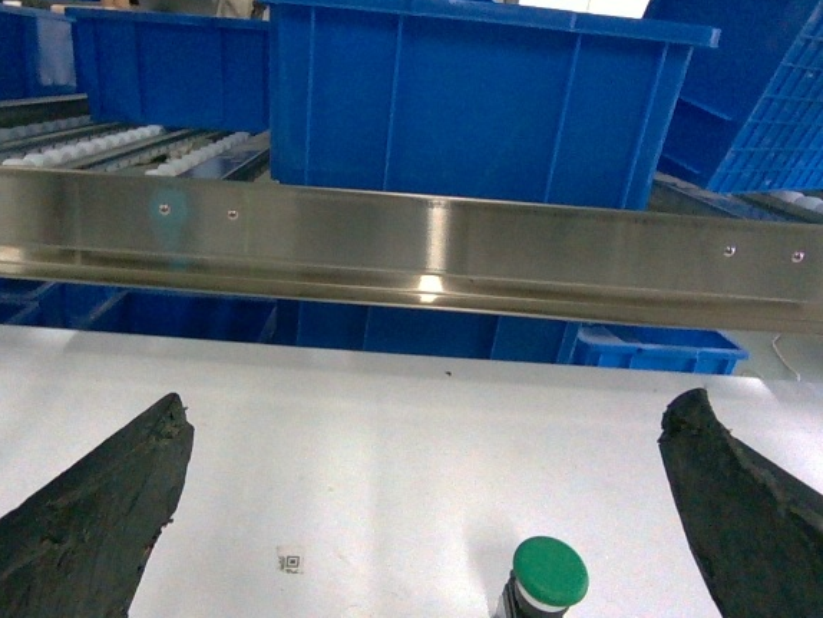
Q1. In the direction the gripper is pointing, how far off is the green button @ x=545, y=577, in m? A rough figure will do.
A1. 0.09

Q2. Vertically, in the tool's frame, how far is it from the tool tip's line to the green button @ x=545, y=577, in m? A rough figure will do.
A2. down by 0.19

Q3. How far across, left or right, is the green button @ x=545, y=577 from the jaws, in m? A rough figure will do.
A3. right by 0.07

